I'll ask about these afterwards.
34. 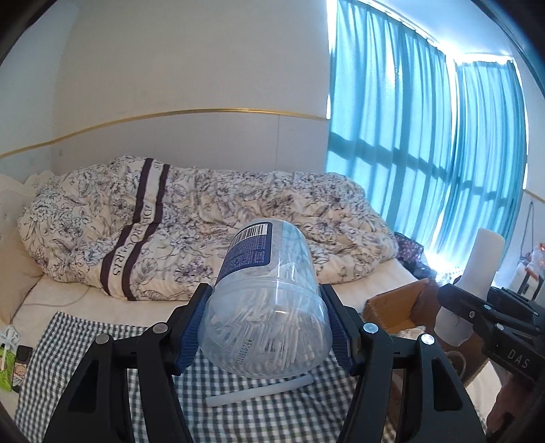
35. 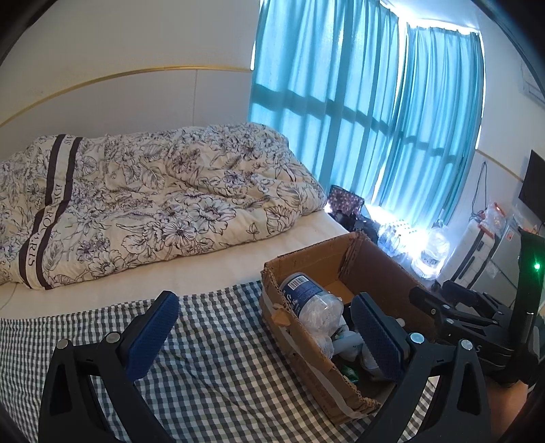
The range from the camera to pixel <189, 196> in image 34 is 87.9 cm.
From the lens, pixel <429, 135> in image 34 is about 131.0 cm away.
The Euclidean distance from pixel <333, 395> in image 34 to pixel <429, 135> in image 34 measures 209.0 cm.
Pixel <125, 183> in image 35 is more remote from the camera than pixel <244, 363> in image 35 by 28.6 cm.
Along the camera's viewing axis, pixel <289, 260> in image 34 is 10.8 cm out.
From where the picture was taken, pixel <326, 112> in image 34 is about 112.9 cm away.
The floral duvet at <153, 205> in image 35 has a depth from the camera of 55.2 cm.
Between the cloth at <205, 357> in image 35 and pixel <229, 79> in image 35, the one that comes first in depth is the cloth at <205, 357> in image 35.
